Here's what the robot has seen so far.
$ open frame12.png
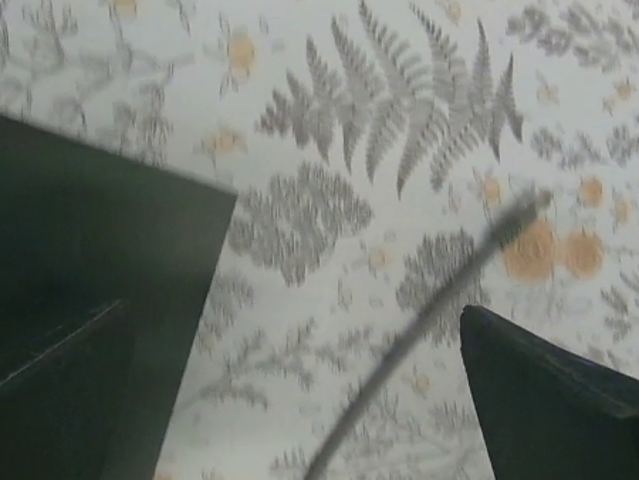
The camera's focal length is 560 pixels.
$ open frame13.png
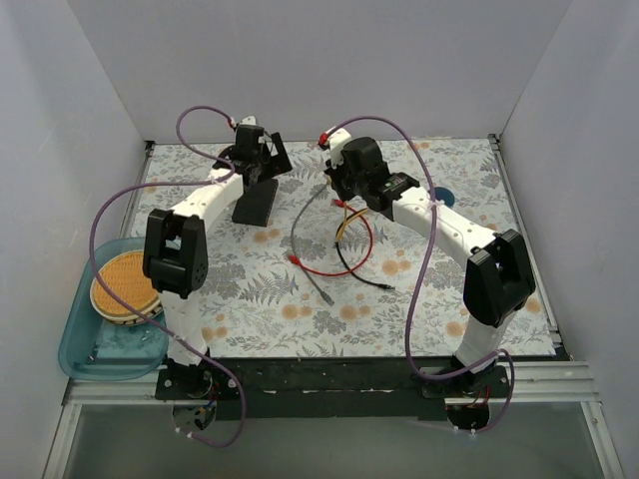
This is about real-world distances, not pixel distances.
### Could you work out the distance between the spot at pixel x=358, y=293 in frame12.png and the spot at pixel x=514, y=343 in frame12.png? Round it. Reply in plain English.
It comes to 7 inches.

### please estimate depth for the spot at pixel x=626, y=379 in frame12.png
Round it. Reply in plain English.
4 inches or so.

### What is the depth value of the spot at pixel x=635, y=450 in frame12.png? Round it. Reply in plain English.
Estimated at 3 inches.

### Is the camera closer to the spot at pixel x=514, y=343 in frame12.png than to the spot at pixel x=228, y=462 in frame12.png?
yep

